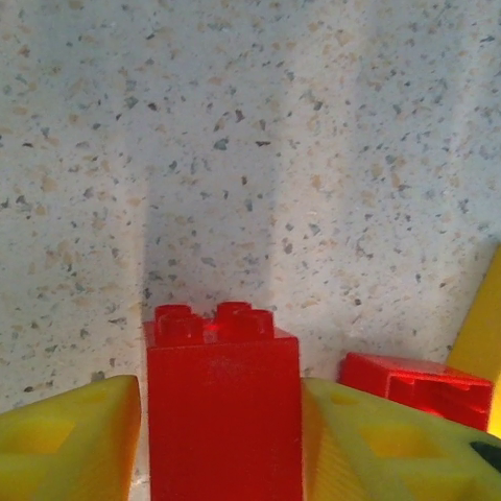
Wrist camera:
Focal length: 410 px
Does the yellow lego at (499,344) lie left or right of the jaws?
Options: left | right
right
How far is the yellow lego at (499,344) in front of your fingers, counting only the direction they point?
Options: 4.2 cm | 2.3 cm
2.3 cm
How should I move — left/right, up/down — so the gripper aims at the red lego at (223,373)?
0.1 cm right / 1.3 cm up
